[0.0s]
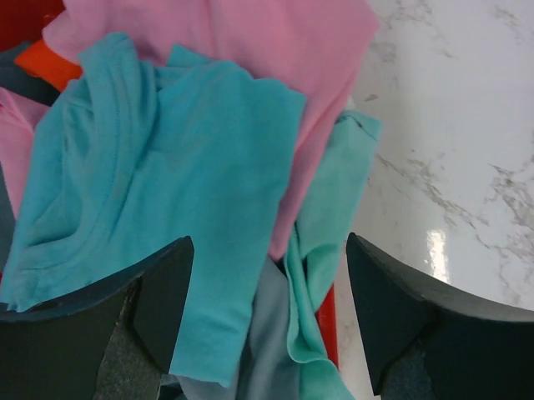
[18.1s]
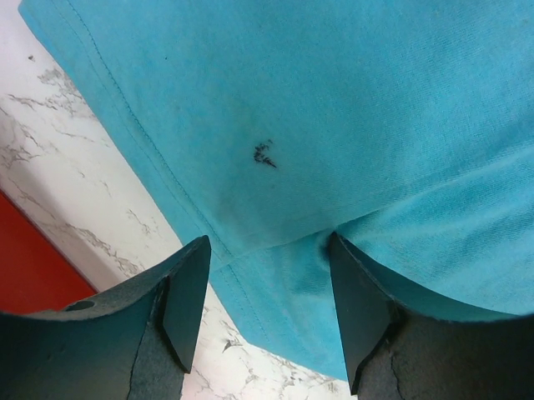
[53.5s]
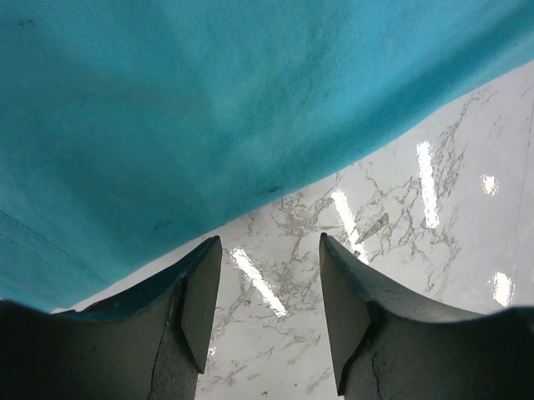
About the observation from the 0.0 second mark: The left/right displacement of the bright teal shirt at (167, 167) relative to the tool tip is 2.5 inches left.
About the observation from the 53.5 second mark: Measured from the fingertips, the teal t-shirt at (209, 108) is 2.5 inches away.
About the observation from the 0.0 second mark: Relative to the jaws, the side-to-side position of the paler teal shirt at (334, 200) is 1.7 inches right.
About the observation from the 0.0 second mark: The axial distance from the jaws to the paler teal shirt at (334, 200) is 2.4 inches.
